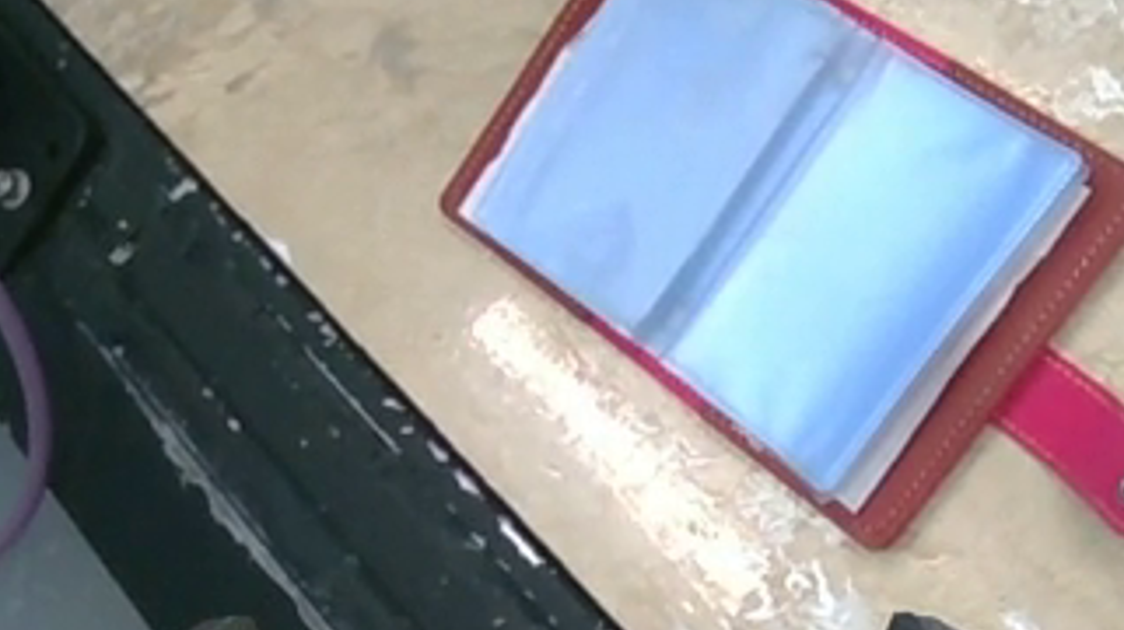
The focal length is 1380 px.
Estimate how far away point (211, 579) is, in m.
0.415
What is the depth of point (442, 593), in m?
0.382
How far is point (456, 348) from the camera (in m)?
0.388
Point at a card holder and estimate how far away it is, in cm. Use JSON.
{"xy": [670, 271], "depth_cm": 34.6}
